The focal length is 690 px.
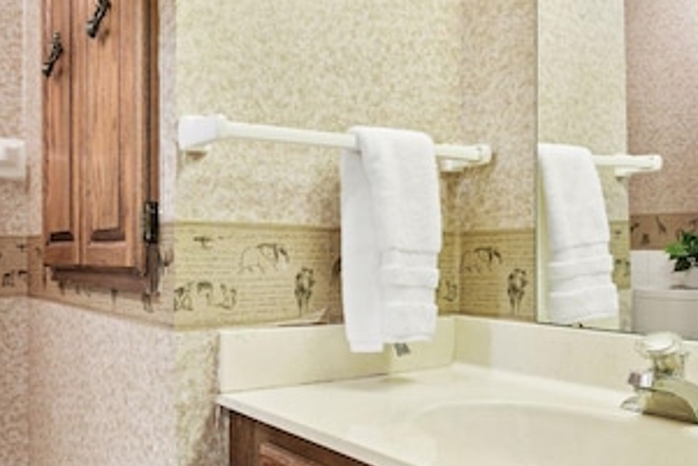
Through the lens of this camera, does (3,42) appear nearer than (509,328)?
No

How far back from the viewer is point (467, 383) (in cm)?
127

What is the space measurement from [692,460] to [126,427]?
908 millimetres

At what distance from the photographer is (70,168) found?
5.07ft

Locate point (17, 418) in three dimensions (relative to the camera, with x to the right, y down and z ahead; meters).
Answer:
(-1.00, 0.56, 1.91)

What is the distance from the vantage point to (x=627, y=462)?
1012mm

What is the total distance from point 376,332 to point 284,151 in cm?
35

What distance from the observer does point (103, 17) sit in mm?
1326

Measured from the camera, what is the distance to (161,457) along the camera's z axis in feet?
3.65

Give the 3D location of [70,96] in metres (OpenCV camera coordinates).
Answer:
(-0.66, -0.33, 1.56)

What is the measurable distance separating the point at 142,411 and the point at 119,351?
0.16 m

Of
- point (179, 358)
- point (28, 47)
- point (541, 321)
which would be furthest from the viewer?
point (28, 47)

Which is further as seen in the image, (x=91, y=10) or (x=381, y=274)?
(x=91, y=10)

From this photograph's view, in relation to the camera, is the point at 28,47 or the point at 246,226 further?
the point at 28,47

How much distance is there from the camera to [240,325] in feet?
3.78

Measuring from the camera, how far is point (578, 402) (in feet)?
3.75

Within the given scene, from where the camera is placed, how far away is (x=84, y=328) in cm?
148

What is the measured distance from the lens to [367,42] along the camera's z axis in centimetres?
132

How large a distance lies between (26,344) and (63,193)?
24.3 inches

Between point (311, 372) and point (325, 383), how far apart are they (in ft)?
0.11

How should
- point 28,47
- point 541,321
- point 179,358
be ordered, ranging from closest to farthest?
1. point 179,358
2. point 541,321
3. point 28,47

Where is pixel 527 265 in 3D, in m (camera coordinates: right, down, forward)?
(0.32, 0.06, 1.35)

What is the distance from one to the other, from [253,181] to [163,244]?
19 cm
